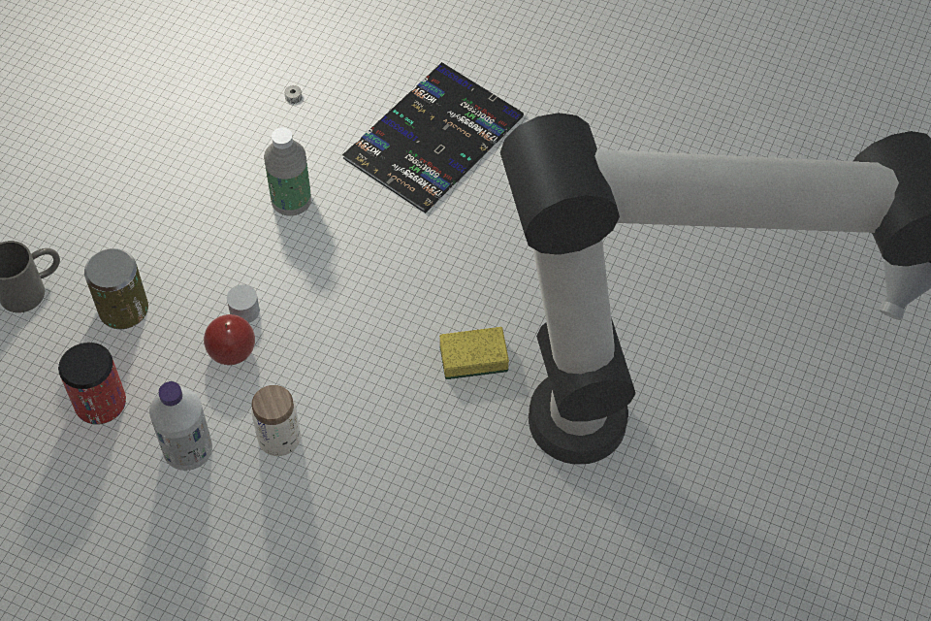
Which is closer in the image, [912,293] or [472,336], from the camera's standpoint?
[912,293]

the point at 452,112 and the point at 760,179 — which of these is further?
the point at 452,112

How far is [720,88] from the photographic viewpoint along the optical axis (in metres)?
2.521

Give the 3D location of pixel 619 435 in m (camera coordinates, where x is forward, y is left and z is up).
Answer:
(2.141, -0.213, -0.173)

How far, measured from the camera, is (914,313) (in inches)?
90.20

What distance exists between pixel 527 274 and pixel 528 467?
32.3 centimetres

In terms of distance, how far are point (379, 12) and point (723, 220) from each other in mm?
1072

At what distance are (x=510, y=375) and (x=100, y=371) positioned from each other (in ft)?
1.893

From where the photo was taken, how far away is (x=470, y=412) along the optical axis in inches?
86.46

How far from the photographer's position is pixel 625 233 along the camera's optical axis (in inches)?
93.12

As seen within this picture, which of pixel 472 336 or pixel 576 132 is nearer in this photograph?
pixel 576 132

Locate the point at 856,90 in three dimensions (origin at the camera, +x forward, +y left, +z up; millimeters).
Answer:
(2521, -639, 359)

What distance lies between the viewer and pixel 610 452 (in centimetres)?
215.3

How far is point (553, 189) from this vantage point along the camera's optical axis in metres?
1.632

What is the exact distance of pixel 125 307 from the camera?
2217 mm

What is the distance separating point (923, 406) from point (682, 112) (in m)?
0.620

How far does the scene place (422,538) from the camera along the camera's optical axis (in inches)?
82.38
